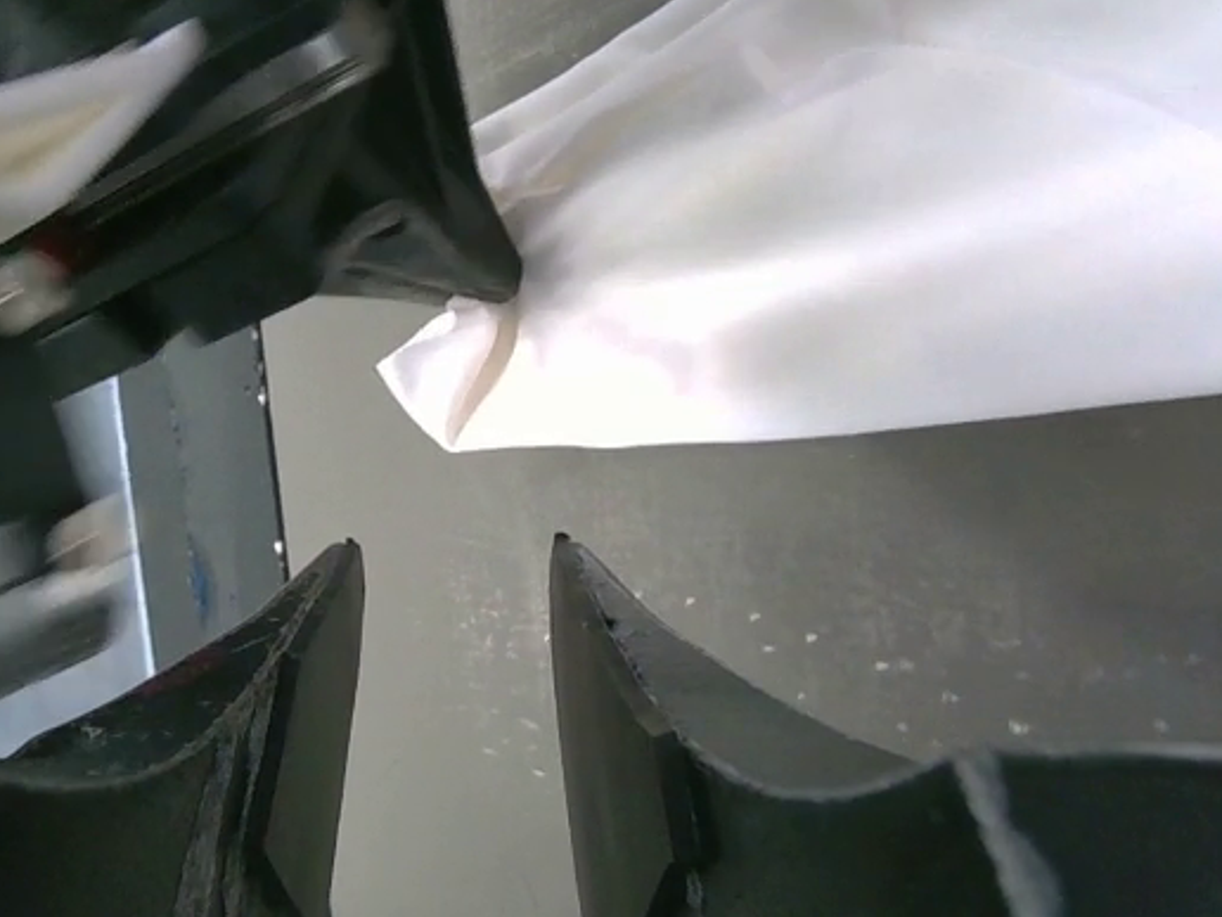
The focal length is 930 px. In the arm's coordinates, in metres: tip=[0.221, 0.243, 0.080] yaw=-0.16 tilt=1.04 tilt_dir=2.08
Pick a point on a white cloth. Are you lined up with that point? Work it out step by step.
White cloth: at (901, 174)
Going straight down, the gripper lands at: (701, 508)
Error right in the image ≈ 0.039 m
Error up in the image ≈ 0.065 m
Image right, in the arm's axes = (cos(yaw), sin(yaw)) = (cos(-0.16), sin(-0.16)) = (0.987, -0.159)
Image up, in the arm's axes = (-sin(yaw), cos(yaw)) = (0.159, 0.987)
Move = error right × image right + error up × image up = 0.039 × (0.987, -0.159) + 0.065 × (0.159, 0.987) = (0.049, 0.058) m
Target = tip + move = (0.221, 0.243) + (0.049, 0.058) = (0.270, 0.301) m
Distance to move = √(0.049² + 0.058²) = 0.076 m
Lined up (within 0.02 m)? 0.076 ≥ 0.02, so no
